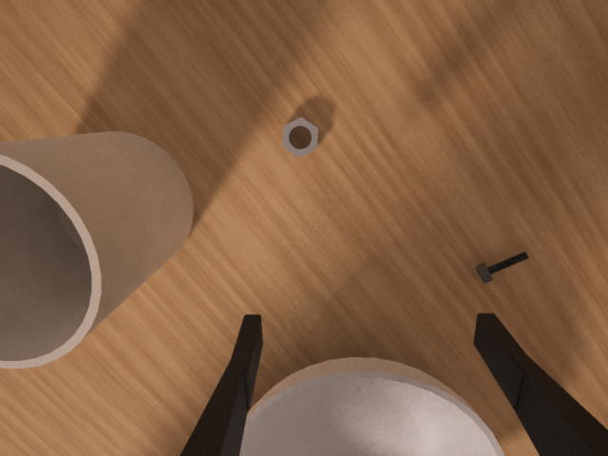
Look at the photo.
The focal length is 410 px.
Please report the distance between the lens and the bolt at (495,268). Maybe 8.0 inches.
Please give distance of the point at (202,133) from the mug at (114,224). ~3.1 inches
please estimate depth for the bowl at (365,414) 9.2 inches or so.
